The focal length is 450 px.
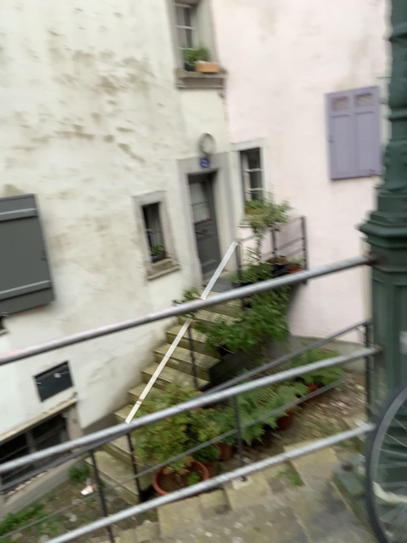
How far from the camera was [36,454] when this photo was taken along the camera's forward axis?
1306 mm

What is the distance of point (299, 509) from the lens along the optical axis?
1690 mm

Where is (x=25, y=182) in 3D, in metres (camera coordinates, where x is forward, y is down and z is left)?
(4.88, -0.95, 1.94)

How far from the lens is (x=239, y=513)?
5.69 feet

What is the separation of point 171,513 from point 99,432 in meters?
2.31

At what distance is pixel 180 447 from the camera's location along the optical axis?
4.20m

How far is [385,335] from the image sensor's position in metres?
1.45

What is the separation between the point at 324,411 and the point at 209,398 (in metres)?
2.70

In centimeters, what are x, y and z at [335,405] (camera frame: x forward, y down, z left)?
(406, 122, -118)

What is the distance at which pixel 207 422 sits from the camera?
4496 mm

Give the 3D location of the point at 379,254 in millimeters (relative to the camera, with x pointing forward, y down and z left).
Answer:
(1361, -46, -530)

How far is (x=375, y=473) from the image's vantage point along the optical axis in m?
1.65

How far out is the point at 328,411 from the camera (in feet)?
12.9

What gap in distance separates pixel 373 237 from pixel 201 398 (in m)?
0.81

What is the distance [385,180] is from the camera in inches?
52.6
